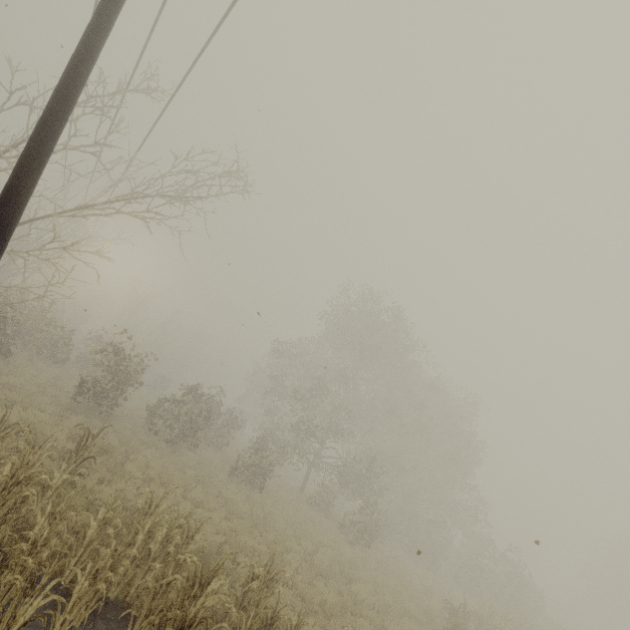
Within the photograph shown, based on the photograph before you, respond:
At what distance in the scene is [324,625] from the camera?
8.86 meters

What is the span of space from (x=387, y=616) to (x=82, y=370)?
24.9m

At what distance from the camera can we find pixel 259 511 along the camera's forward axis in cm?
1400

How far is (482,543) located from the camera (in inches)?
985

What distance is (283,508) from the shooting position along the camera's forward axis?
58.9ft

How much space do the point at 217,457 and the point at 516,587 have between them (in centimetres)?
2395

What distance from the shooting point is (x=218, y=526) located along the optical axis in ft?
35.6

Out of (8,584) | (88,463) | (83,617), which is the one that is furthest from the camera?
(88,463)

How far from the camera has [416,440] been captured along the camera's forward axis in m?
25.0

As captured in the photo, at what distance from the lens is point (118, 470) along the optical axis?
1122cm

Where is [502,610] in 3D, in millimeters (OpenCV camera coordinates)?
(9976, 15715, 16772)

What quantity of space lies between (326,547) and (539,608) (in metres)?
20.9

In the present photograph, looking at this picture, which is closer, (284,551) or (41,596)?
(41,596)

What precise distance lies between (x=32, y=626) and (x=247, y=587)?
3481 millimetres

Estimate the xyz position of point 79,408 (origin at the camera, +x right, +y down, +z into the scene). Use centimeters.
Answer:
(-1077, 429, 1464)

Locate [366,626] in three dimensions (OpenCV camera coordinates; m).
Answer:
(1.57, 9.53, 9.67)

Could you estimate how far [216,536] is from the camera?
9.58 m

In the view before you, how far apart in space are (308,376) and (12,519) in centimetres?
2461

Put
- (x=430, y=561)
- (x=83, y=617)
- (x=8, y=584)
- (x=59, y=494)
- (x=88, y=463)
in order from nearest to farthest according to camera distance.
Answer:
(x=8, y=584) → (x=83, y=617) → (x=59, y=494) → (x=88, y=463) → (x=430, y=561)

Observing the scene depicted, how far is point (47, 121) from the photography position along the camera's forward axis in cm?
397

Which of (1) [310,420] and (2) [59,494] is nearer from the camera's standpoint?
(2) [59,494]
